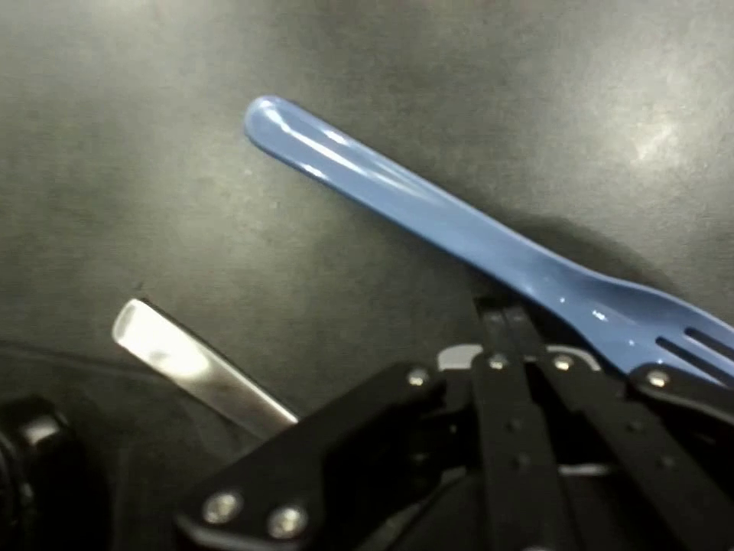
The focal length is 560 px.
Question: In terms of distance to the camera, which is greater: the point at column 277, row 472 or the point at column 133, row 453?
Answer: the point at column 133, row 453

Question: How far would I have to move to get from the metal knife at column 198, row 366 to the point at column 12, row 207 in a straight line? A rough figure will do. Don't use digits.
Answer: ninety-four millimetres

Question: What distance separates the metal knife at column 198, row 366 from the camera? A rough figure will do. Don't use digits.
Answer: two hundred millimetres

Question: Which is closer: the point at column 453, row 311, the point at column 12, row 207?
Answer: the point at column 453, row 311

